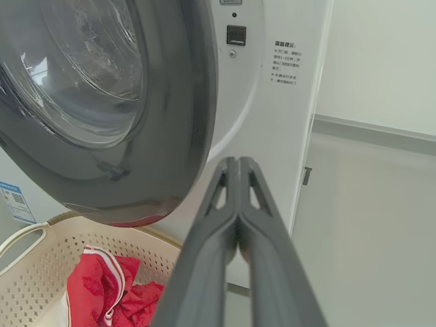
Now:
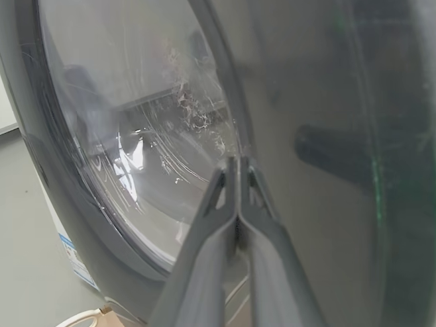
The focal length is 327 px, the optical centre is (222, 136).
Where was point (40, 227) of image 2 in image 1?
out of view
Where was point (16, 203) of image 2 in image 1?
out of view
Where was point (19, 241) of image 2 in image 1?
out of view
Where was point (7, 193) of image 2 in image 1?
out of view
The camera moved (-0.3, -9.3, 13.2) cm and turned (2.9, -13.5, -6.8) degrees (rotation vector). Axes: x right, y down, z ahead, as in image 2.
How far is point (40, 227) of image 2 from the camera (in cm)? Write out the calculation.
In image 1: out of view, so can't triangulate
Depth ≈ 74.9 cm
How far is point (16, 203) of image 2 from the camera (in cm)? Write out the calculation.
In image 1: out of view, so can't triangulate
Depth ≈ 81.6 cm
